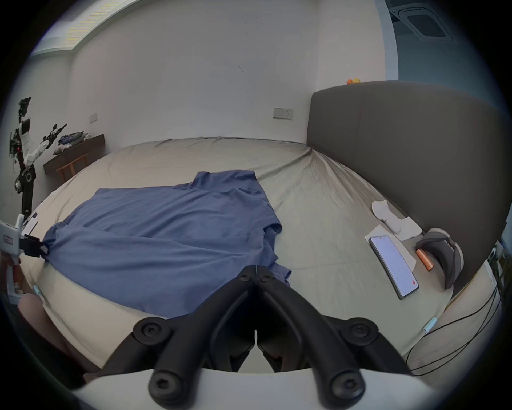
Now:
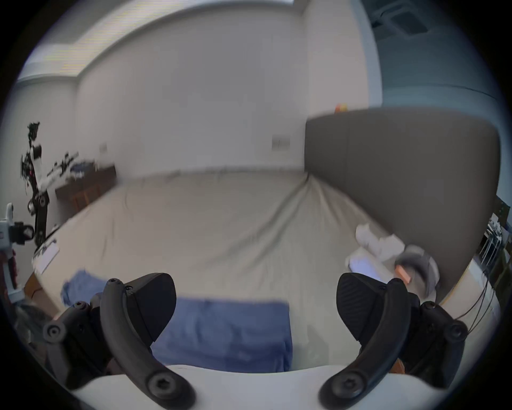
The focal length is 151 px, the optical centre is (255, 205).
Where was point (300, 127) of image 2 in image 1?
[305, 100]
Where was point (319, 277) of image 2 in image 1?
[338, 256]
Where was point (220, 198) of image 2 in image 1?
[212, 162]
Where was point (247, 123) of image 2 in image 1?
[248, 91]
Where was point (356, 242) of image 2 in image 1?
[374, 217]
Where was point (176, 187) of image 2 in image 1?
[164, 152]
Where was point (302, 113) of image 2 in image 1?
[308, 87]
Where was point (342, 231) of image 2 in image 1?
[356, 205]
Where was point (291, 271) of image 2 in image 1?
[301, 246]
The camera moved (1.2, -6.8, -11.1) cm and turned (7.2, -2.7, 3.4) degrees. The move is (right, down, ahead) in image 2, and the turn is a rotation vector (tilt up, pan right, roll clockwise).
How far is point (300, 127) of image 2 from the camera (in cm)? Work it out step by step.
Same point in image 1: (305, 100)
Lens distortion: too large to triangulate
Depth ≈ 132.1 cm
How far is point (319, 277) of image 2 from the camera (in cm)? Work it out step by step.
Same point in image 1: (338, 256)
Lens distortion: too large to triangulate
Depth ≈ 34.4 cm
